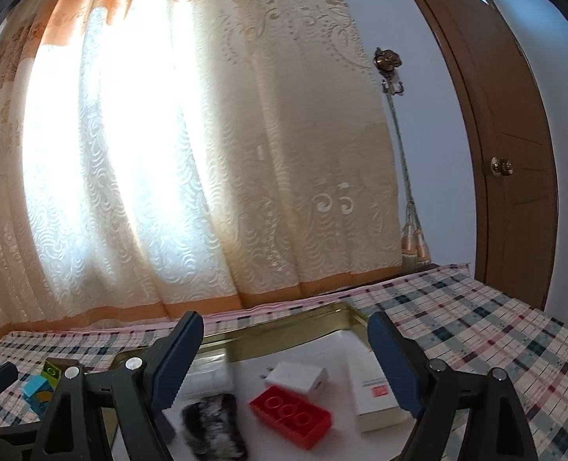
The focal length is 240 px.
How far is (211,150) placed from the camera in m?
0.370

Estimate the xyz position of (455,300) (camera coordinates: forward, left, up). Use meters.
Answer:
(0.287, -0.261, -0.101)

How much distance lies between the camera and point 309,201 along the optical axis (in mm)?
377

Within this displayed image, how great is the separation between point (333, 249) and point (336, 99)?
9.88 inches

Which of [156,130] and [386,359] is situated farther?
[156,130]

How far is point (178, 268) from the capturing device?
0.369 m

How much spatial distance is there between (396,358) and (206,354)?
0.718 ft

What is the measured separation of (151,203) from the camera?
0.341 m

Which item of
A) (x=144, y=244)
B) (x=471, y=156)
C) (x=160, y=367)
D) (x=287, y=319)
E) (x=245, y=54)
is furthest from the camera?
(x=471, y=156)

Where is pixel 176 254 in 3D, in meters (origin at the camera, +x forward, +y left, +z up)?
(0.362, 0.173, -0.037)

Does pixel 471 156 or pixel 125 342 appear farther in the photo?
pixel 471 156

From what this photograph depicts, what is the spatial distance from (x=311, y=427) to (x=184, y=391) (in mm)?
111

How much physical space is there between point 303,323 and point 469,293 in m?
0.276

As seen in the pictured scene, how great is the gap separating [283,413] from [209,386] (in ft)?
0.218

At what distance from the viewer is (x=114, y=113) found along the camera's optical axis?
0.303 meters

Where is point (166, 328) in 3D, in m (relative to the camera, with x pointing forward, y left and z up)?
(0.351, 0.199, -0.163)

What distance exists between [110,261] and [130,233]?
7.0cm

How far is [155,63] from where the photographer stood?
0.978ft

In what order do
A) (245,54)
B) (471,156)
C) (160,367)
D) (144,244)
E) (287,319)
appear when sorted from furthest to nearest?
(471,156)
(144,244)
(245,54)
(287,319)
(160,367)

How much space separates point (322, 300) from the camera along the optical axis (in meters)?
0.380

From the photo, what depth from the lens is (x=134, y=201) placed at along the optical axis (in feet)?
1.121

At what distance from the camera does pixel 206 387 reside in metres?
0.166
